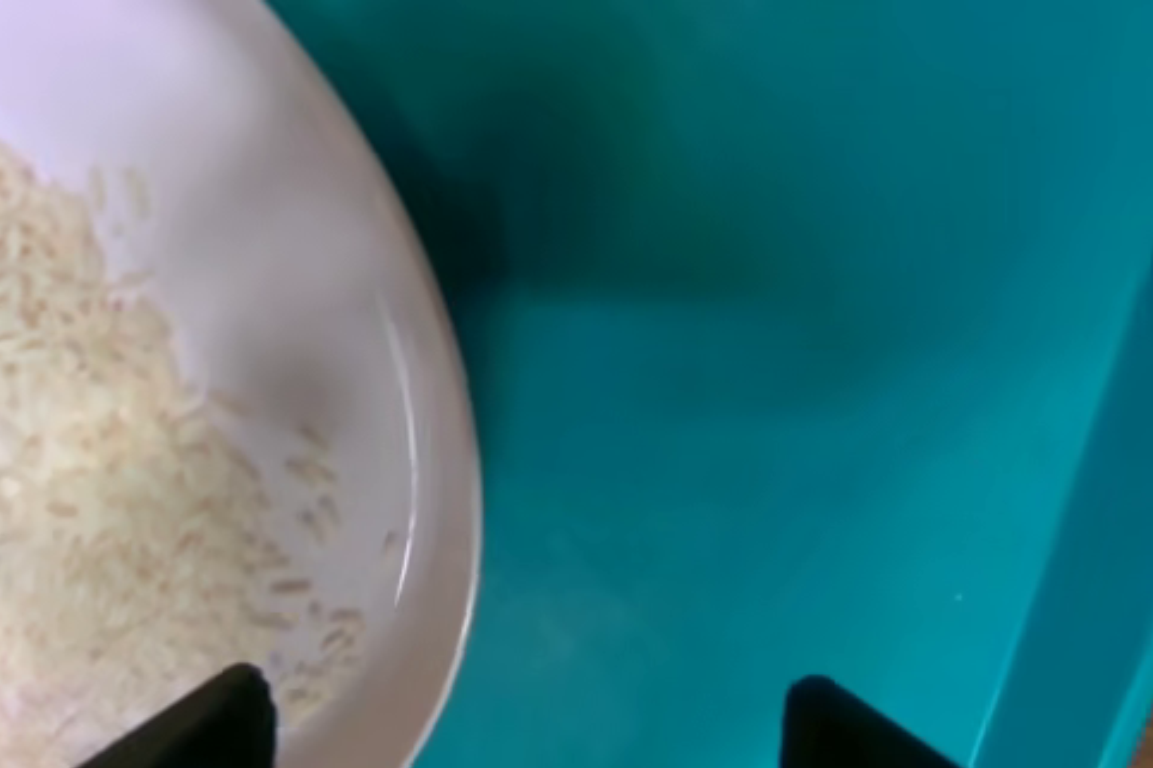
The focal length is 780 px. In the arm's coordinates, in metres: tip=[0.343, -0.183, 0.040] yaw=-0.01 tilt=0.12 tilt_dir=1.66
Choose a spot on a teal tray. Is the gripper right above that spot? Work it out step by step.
Teal tray: pixel (859, 242)
Going straight down, the gripper lands at: (528, 542)
Offset right in the picture ≈ 0.049 m
Offset up in the picture ≈ 0.052 m
Picture right, in the arm's axes = (cos(yaw), sin(yaw)) = (cos(-0.01), sin(-0.01)) = (1.000, -0.010)
Picture up, in the arm's axes = (-sin(yaw), cos(yaw)) = (0.010, 1.000)
Move = offset right × picture right + offset up × picture up = 0.049 × (1.000, -0.010) + 0.052 × (0.010, 1.000) = (0.050, 0.052) m
Target = tip + move = (0.343, -0.183) + (0.050, 0.052) = (0.393, -0.131) m
Length of the move = √(0.050² + 0.052²) = 0.072 m
Lined up (within 0.02 m)? 0.072 ≥ 0.02, so no
